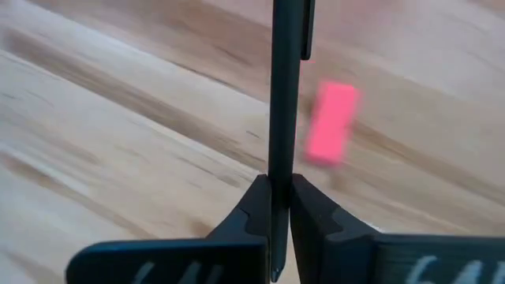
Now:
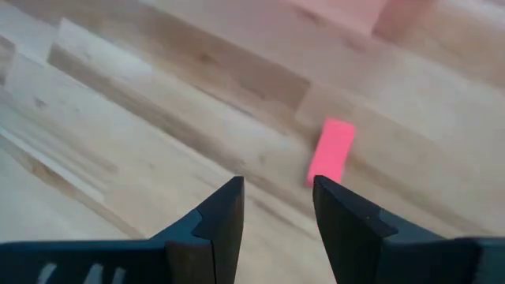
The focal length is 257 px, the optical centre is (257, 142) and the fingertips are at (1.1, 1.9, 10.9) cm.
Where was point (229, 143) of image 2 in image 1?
[216, 122]
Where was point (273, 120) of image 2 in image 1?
[262, 90]
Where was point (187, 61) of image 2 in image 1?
[165, 33]
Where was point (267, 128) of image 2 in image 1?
[255, 100]
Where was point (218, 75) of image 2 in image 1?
[197, 45]
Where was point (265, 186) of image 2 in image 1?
[262, 167]
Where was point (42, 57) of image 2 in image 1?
[0, 46]
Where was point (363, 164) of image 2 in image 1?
[367, 130]
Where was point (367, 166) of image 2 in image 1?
[371, 131]
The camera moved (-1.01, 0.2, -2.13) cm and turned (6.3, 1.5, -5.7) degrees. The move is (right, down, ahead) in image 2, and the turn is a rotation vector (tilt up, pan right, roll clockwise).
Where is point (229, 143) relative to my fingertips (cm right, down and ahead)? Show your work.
In image 1: (216, 122)
Lens distortion: small
Corrected for the turn = (216, 122) rotated by (-6.3, -1.5, 5.7) degrees = (210, 146)
Parallax in x = 210 − 229 = -19 px
Pixels from centre = 210 − 257 = -47 px
Depth = (focal length × move right − pixels from centre × move ahead) / parallax = (257 × (-1.01) − (-47) × (-2.13)) / (-19) = (-259.57 − 100.11) / (-19) = -359.68 / (-19) = 18.9 cm
Right of the camera = (x − centre x) × depth / focal length = (229 − 257) × 18.9 / 257 = -2.1 cm
Down from the camera = (y − centre y) × depth / focal length = (143 − 142) × 18.9 / 257 = 0.1 cm
From the fingertips = (right, down, depth) − fingertips = (-2.1, 0.1, 18.9) − (1.1, 1.9, 10.9) = (-3.2, -1.8, 8.0) cm
If I closed now, would that point be between the fingertips? no
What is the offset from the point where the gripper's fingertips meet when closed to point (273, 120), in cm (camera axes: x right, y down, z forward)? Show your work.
In image 1: (262, 90)
Lens distortion: small
Corrected for the turn = (262, 90) rotated by (-6.3, -1.5, 5.7) degrees = (259, 119)
Parallax in x = 259 − 273 = -14 px
Pixels from centre = 259 − 257 = 2 px
Depth = (focal length × move right − pixels from centre × move ahead) / parallax = (257 × (-1.01) − 2 × (-2.13)) / (-14) = (-259.57 − (-4.26)) / (-14) = -255.31 / (-14) = 18.2 cm
Right of the camera = (x − centre x) × depth / focal length = (273 − 257) × 18.2 / 257 = 1.1 cm
Down from the camera = (y − centre y) × depth / focal length = (120 − 142) × 18.2 / 257 = -1.6 cm
From the fingertips = (right, down, depth) − fingertips = (1.1, -1.6, 18.2) − (1.1, 1.9, 10.9) = (0.0, -3.5, 7.3) cm
If I closed now, would that point be between the fingertips? no
